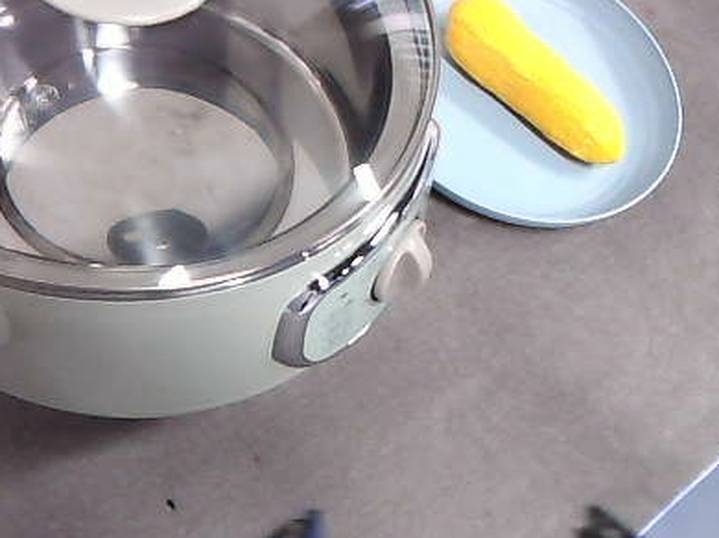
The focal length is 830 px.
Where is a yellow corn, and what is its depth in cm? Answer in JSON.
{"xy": [493, 43], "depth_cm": 48.7}
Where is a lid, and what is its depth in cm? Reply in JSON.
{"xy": [74, 131], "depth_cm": 39.6}
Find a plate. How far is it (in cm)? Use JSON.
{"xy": [500, 168], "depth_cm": 49.0}
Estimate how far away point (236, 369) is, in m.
0.34
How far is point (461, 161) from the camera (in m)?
0.48
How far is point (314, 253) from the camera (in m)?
0.30
